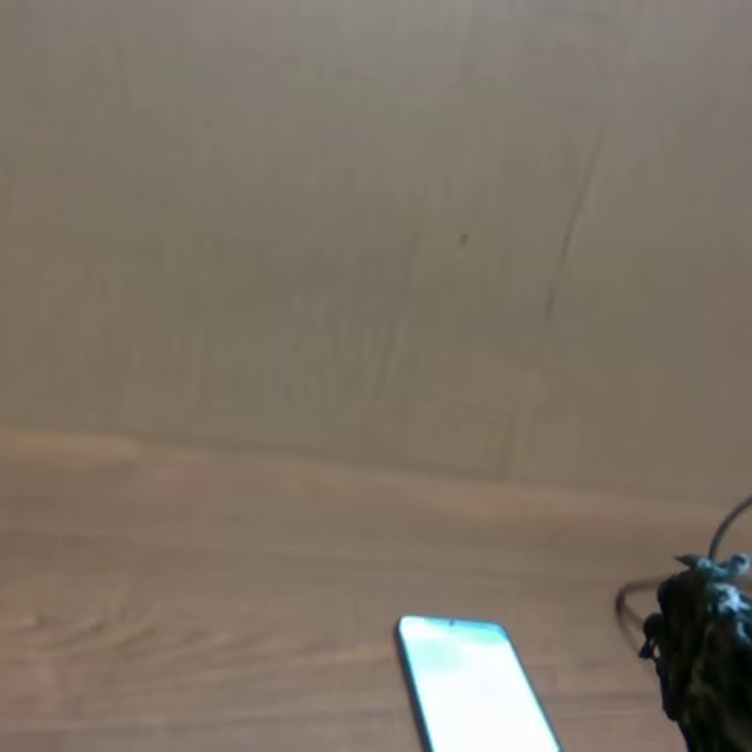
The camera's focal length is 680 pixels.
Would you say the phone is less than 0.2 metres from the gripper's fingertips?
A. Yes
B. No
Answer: B. No
